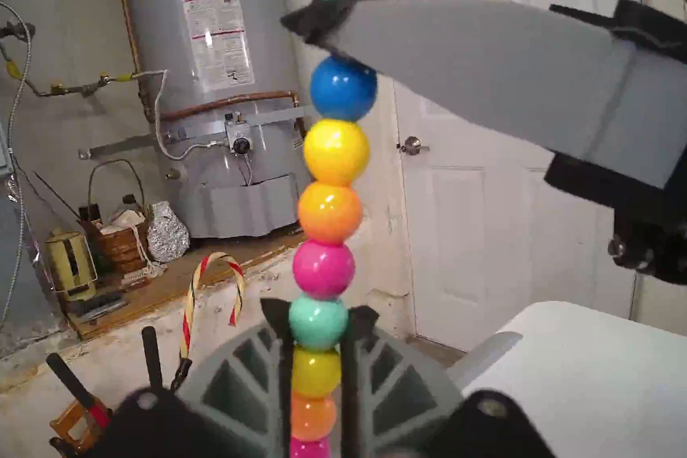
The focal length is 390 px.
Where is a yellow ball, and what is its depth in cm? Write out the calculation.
Pixel: (333, 153)
Opposite edges: (303, 148), (369, 158)
Size in pixels = sqrt((369 - 303)^2 + (158 - 148)^2) = 67 px
Real size ≈ 1.7 cm
Distance from the camera = focal length * real size / size in pixels = 390 * 1.7 / 67 = 9.9 cm
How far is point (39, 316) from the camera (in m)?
1.005
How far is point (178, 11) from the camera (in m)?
1.224
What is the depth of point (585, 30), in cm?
6.3
